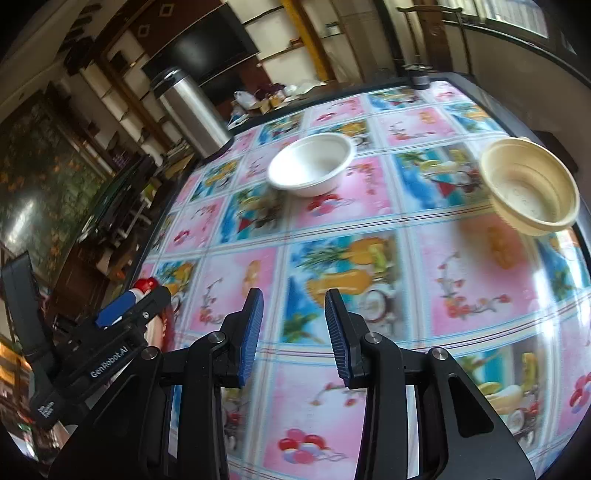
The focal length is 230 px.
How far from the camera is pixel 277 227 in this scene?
12.69 inches

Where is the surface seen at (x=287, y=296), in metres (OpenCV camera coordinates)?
(-0.006, 0.062, 0.253)

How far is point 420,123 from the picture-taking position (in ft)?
1.082

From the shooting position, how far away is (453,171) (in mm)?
247

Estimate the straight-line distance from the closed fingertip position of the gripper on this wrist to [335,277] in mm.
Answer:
120

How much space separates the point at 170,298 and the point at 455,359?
26.0cm

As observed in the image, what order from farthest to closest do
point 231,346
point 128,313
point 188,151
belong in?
point 188,151 → point 128,313 → point 231,346

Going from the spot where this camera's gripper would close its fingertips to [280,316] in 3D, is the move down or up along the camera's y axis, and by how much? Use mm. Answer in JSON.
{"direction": "down", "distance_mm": 46}

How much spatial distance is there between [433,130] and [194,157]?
73.0 cm

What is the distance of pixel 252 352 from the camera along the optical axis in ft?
0.283

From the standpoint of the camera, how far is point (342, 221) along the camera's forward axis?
0.279 metres

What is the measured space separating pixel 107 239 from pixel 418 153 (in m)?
1.954

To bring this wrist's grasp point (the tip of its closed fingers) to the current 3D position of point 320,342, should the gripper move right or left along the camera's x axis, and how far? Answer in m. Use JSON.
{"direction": "right", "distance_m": 0.025}

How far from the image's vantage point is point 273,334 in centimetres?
23.2

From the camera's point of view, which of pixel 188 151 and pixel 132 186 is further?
pixel 188 151

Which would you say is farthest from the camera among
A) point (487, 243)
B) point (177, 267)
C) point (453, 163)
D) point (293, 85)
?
point (293, 85)

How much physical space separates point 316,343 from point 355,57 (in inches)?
90.55

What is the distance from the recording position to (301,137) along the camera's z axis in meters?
0.455

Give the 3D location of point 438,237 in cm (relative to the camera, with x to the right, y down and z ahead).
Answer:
(15.8, -0.5, 21.2)

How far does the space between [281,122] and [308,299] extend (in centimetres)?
50.1

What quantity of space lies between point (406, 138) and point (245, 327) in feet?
1.240

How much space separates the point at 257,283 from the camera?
0.925 feet

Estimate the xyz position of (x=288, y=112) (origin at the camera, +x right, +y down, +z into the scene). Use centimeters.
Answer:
(-1.3, -37.9, 59.2)

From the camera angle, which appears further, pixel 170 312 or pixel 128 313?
pixel 170 312

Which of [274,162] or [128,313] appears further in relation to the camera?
[274,162]

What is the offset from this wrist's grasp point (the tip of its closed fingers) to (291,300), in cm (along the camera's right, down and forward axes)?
(-0.3, 2.9, 11.9)

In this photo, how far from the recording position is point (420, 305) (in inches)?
7.27
